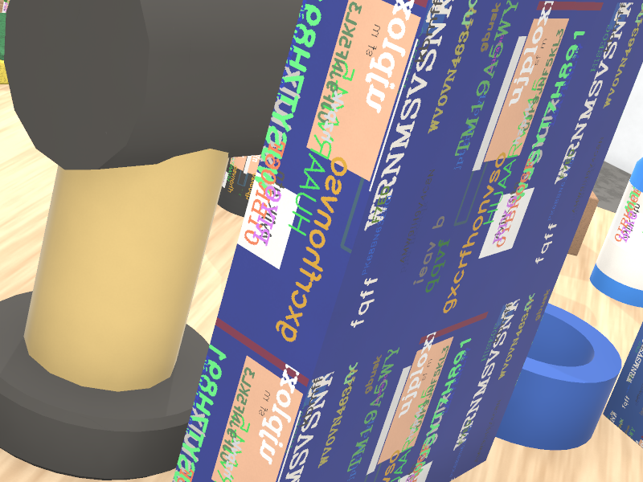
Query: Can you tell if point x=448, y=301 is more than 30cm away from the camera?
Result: Yes.
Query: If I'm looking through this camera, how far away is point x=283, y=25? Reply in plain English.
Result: It's roughly 52.2cm from the lens.
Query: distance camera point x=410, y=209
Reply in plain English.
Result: 46.0cm.
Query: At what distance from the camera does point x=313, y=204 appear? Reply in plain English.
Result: Its depth is about 44.7cm.
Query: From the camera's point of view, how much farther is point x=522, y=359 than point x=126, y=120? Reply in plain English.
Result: Depth difference is 16.0cm.
